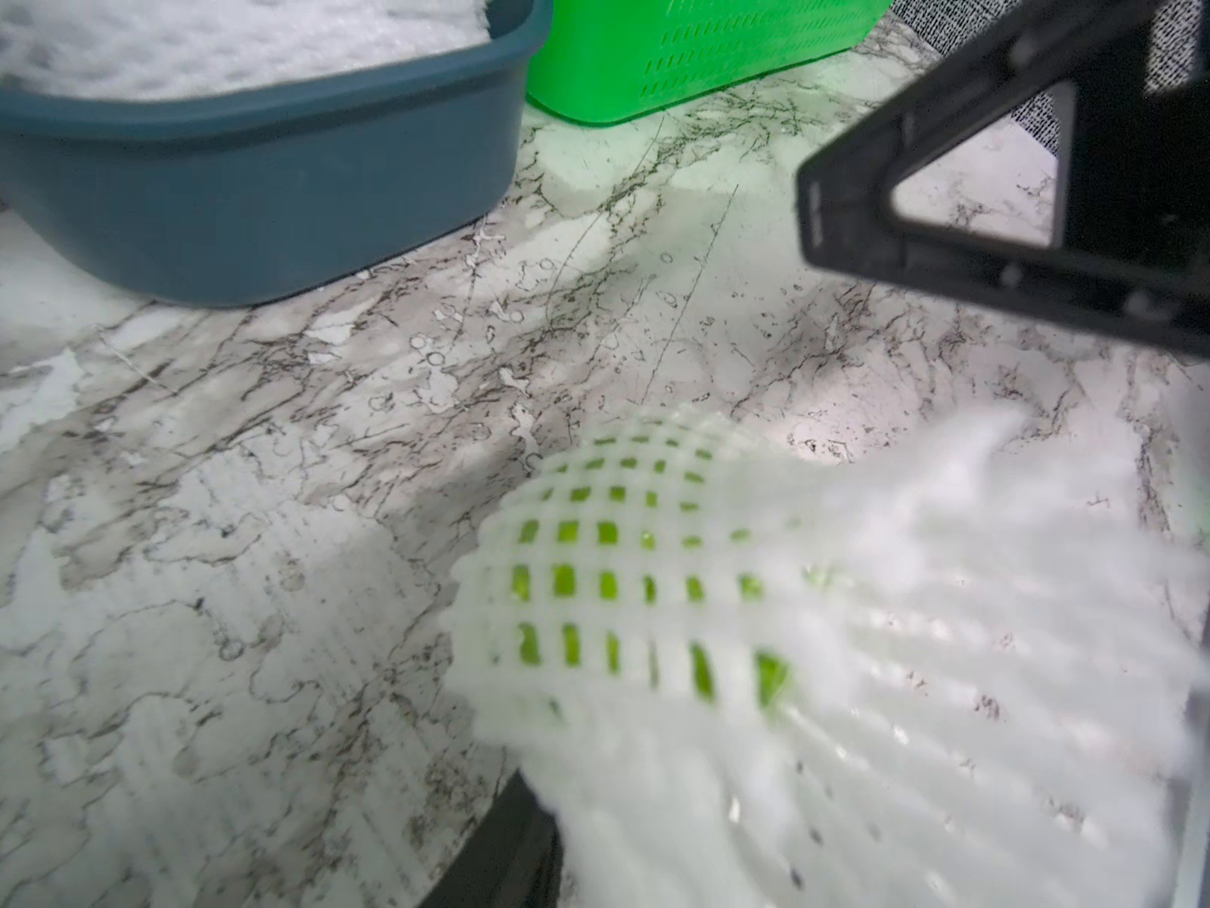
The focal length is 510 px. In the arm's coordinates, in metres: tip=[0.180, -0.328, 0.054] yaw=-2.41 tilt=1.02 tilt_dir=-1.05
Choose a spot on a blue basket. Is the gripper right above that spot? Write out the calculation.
Blue basket: at (226, 200)
Going straight down, the gripper lands at: (614, 755)
Gap right in the picture: about -0.108 m
Gap up in the picture: about 0.107 m
Picture right, in the arm's axes = (cos(yaw), sin(yaw)) = (cos(-2.41), sin(-2.41)) = (-0.744, -0.668)
Picture up, in the arm's axes = (-sin(yaw), cos(yaw)) = (0.668, -0.744)
Move = gap right * picture right + gap up * picture up = -0.108 * (-0.744, -0.668) + 0.107 * (0.668, -0.744) = (0.152, -0.007) m
Target = tip + move = (0.180, -0.328) + (0.152, -0.007) = (0.332, -0.335) m
Length of the move = sqrt(0.152^2 + (-0.007)^2) = 0.152 m
Lined up (within 0.02 m)? 0.152 >= 0.02, so no
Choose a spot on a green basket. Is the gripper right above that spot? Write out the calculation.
Green basket: at (630, 58)
Going straight down, the gripper lands at: (614, 755)
Gap right in the picture: about -0.015 m (as if seen from straight overhead; perspective puts the point's pixel right of the landing spot)
Gap up in the picture: about 0.236 m
Picture right, in the arm's axes = (cos(yaw), sin(yaw)) = (cos(-2.41), sin(-2.41)) = (-0.744, -0.668)
Picture up, in the arm's axes = (-sin(yaw), cos(yaw)) = (0.668, -0.744)
Move = gap right * picture right + gap up * picture up = -0.015 * (-0.744, -0.668) + 0.236 * (0.668, -0.744) = (0.169, -0.166) m
Target = tip + move = (0.180, -0.328) + (0.169, -0.166) = (0.349, -0.494) m
Length of the move = sqrt(0.169^2 + (-0.166)^2) = 0.237 m
Lined up (within 0.02 m)? 0.237 >= 0.02, so no
